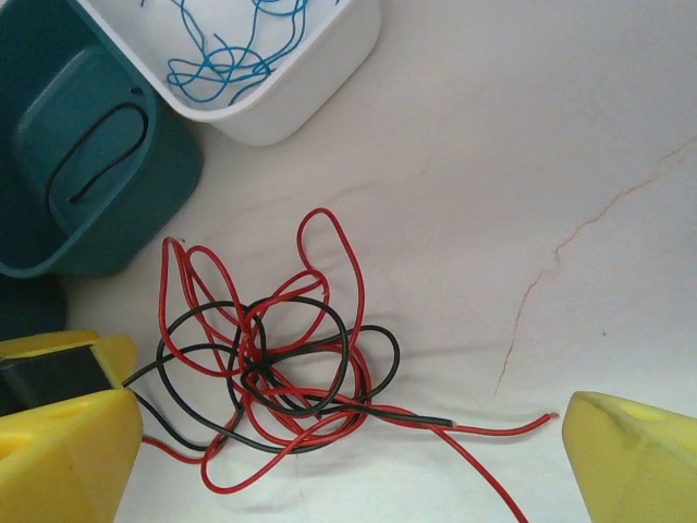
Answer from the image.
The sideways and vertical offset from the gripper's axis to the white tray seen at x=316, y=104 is 2.4 centimeters left and 3.7 centimeters up.
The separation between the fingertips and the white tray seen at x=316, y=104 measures 24.4 centimeters.
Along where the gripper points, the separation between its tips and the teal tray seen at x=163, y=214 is 22.7 centimeters.
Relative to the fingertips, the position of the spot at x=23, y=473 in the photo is lower.
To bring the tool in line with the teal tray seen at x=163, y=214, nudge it left.
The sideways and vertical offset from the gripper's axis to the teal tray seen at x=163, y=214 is 13.8 centimeters left and 3.8 centimeters down.
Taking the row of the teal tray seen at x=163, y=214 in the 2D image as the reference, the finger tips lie below it.
